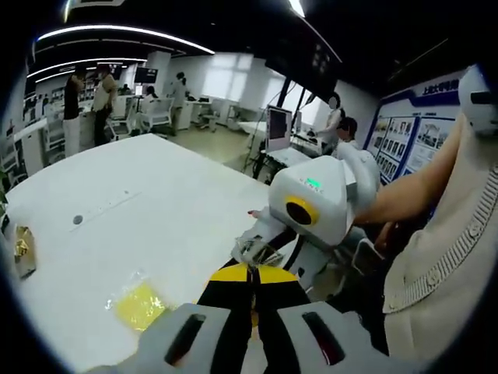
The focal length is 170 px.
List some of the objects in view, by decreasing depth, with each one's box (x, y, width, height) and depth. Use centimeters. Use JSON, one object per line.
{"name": "white office chair", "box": [199, 111, 20, 21], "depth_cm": 422.1}
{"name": "white office chair", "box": [141, 98, 33, 34], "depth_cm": 246.6}
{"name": "computer monitor", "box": [135, 85, 8, 11], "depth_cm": 239.2}
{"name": "computer monitor", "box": [135, 67, 23, 17], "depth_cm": 223.2}
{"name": "computer monitor", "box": [265, 106, 27, 46], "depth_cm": 86.0}

